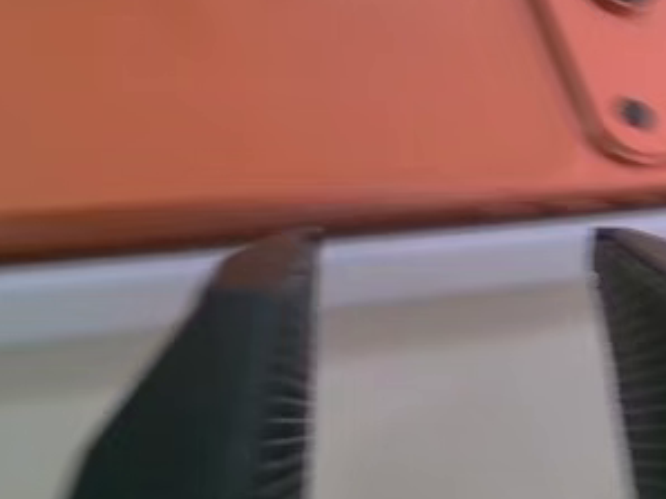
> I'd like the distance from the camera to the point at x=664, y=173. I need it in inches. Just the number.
7.0
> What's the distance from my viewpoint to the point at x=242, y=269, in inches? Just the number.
3.2
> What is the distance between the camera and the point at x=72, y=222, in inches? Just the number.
5.3
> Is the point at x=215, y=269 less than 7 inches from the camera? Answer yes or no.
Yes
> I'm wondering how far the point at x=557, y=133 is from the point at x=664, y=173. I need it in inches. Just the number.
1.0
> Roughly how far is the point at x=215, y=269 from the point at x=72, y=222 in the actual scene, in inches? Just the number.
2.3
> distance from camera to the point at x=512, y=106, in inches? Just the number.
6.8
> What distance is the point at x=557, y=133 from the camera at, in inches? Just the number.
6.8
